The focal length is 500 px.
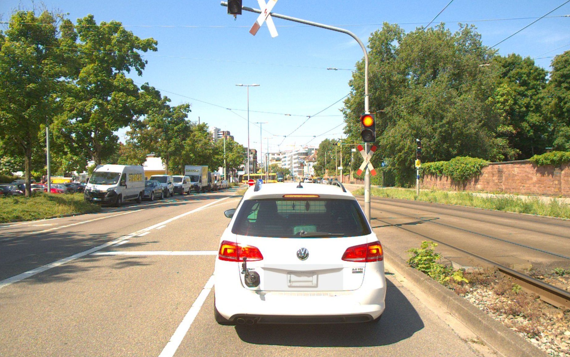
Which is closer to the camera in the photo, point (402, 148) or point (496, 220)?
point (496, 220)

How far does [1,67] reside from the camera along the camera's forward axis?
2205 cm

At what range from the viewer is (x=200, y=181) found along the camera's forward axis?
58942 millimetres

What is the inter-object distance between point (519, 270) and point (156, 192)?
112ft

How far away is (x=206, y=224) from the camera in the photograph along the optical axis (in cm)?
1634

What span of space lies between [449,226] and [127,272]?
904 centimetres

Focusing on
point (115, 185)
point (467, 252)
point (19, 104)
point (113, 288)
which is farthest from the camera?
point (115, 185)

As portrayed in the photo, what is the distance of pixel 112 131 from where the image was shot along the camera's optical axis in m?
33.5

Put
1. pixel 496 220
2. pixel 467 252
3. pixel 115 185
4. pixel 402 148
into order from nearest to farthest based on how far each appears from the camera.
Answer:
pixel 467 252 < pixel 496 220 < pixel 115 185 < pixel 402 148

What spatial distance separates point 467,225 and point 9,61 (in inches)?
813

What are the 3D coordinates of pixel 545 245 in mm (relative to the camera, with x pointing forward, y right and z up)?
(9663, 5097, -1250)

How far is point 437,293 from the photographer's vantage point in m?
6.37

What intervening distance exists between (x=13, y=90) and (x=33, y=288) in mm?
19842

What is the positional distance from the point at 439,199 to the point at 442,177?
64.0ft

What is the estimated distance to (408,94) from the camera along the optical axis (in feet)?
178

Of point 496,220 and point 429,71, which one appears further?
point 429,71

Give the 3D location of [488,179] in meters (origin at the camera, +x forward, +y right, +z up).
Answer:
(34.87, 14.37, -0.09)

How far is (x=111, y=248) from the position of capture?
10.9 m

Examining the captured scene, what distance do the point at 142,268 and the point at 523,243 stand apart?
748 centimetres

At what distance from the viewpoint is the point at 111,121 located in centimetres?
3521

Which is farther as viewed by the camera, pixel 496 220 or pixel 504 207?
pixel 504 207

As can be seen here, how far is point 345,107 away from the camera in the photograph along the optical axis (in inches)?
2382

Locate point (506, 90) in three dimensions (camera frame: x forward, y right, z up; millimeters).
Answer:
(73388, 32899, 12437)
